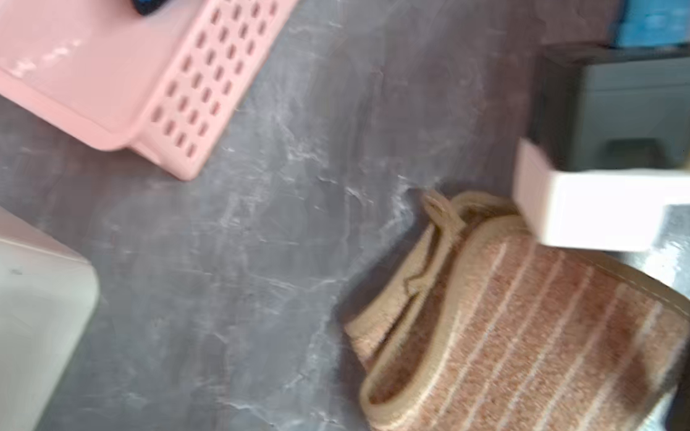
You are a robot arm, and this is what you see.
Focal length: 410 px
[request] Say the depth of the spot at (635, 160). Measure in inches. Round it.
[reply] approximately 4 in
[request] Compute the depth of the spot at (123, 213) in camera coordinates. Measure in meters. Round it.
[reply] approximately 0.27 m
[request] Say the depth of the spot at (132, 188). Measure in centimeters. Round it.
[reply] approximately 27 cm
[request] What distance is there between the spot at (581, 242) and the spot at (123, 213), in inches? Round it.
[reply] approximately 10 in
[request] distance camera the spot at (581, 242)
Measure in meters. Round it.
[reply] approximately 0.12 m
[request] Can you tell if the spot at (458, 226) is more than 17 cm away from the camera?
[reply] yes
